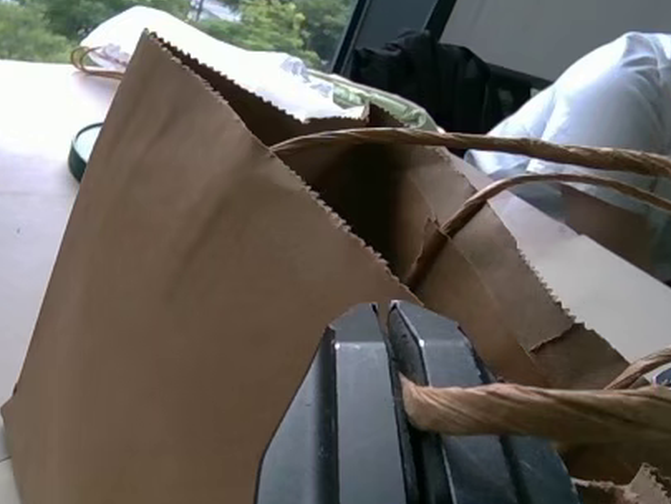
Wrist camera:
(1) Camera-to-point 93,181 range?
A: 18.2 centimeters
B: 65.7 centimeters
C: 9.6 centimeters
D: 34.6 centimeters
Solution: A
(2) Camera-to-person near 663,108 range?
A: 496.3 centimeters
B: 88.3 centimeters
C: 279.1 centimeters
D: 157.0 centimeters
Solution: B
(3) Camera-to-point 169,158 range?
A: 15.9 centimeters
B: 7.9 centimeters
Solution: A
